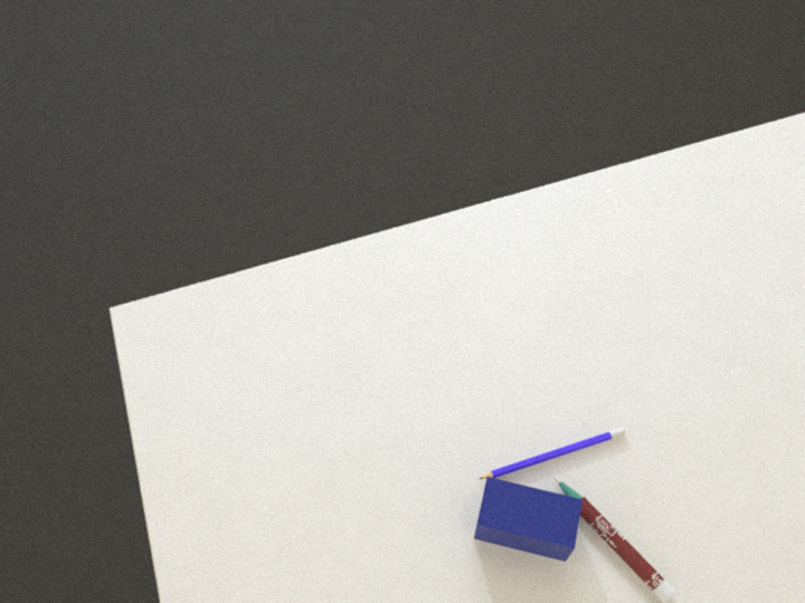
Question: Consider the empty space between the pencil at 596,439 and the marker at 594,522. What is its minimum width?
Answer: Around 1.7 cm.

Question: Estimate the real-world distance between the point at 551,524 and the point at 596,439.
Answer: Around 11.6 cm.

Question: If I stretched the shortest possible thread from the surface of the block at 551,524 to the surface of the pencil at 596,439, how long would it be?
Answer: Around 1.2 cm.

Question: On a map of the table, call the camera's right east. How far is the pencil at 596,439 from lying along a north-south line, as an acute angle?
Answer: Around 74 deg.

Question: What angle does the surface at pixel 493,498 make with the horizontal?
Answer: Around 0 deg.

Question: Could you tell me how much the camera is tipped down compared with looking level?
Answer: Around 61 deg.

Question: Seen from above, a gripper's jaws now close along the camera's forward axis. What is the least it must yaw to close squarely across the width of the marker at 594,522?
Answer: Around 50 deg.

